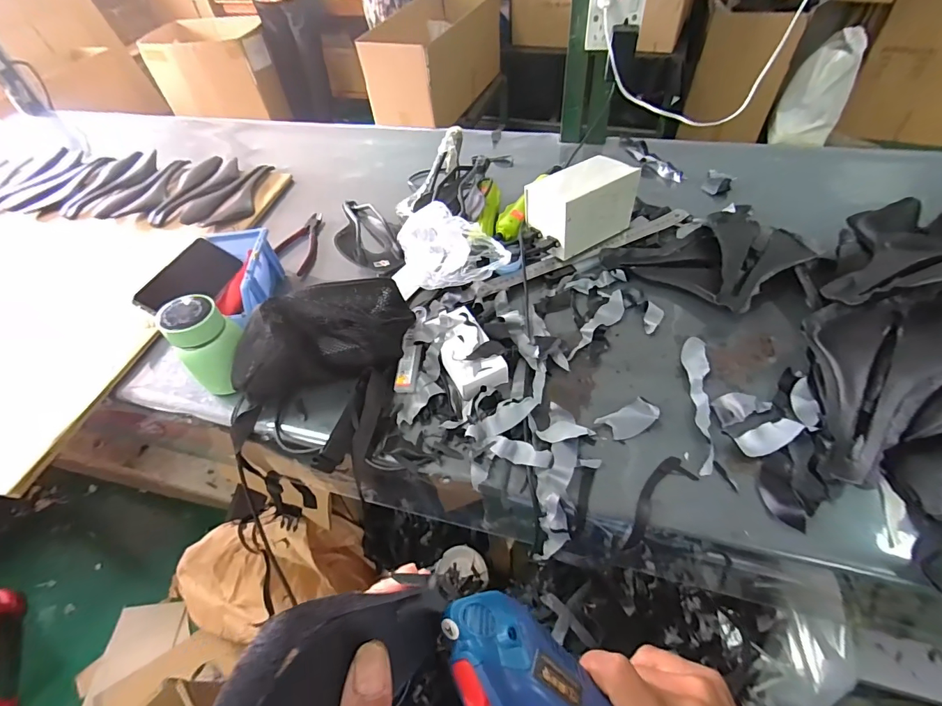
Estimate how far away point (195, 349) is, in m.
0.50
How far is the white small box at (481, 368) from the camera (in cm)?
54.4
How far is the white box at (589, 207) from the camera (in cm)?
65.6
